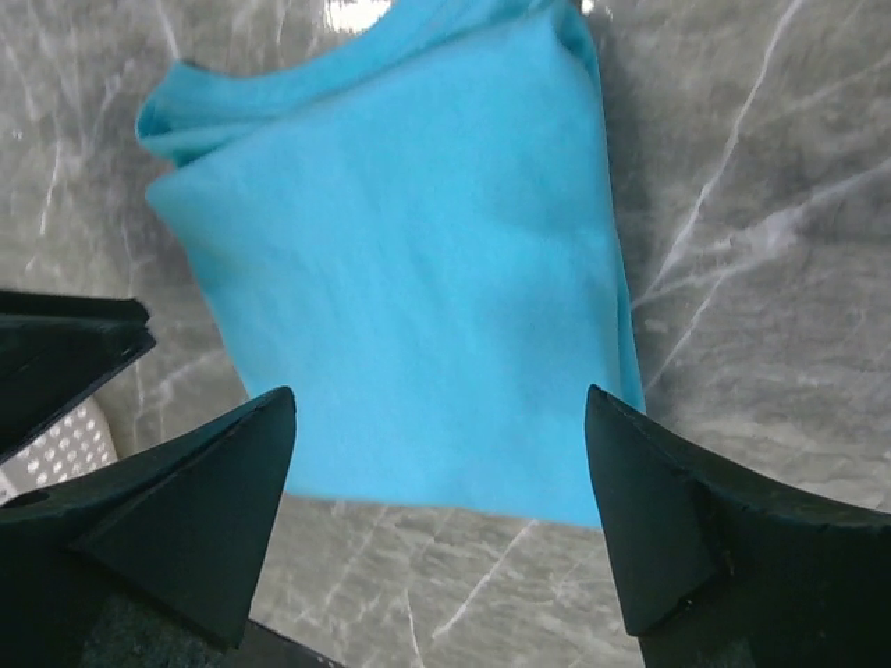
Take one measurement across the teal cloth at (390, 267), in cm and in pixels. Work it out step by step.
True span ≈ 20.5 cm
Opposite edges: (359, 38), (423, 504)
Span in pixels = √((423 - 359)² + (504 - 38)²) = 470 px
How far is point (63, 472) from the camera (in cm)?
40.1
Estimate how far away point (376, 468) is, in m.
0.272
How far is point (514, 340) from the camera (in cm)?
20.8
